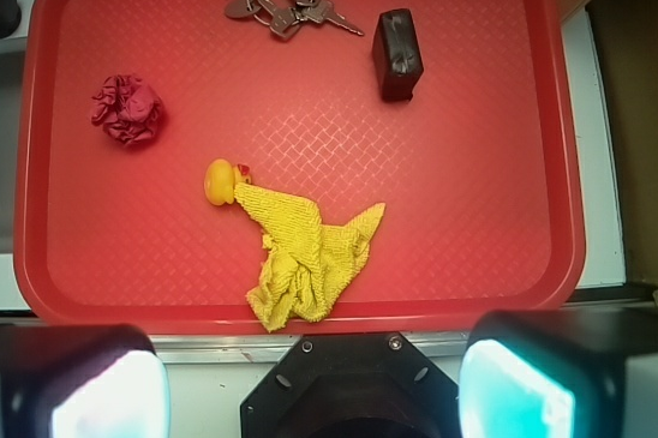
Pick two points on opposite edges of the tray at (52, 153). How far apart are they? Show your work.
True span ≈ 40.3 cm
Opposite edges: (20, 140), (571, 126)
Apparent span = sqrt((571 - 20)^2 + (140 - 126)^2) = 551 px
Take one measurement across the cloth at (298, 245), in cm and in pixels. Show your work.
True span ≈ 8.6 cm
Opposite edges: (281, 328), (308, 200)
Apparent span = sqrt((308 - 281)^2 + (328 - 200)^2) = 131 px
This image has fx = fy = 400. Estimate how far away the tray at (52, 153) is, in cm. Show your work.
Distance = focal length * true span / apparent span = 400 * 40.3 / 551 = 29.3 cm
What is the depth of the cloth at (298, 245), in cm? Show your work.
Distance = focal length * true span / apparent span = 400 * 8.6 / 131 = 26.3 cm
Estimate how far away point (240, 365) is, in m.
0.277
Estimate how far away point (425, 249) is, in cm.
28.1
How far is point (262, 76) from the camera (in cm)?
29.6
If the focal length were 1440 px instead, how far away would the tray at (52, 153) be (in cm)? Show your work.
Distance = focal length * true span / apparent span = 1440 * 40.3 / 551 = 105.3 cm
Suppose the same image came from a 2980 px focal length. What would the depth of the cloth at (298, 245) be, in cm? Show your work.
Distance = focal length * true span / apparent span = 2980 * 8.6 / 131 = 195.6 cm
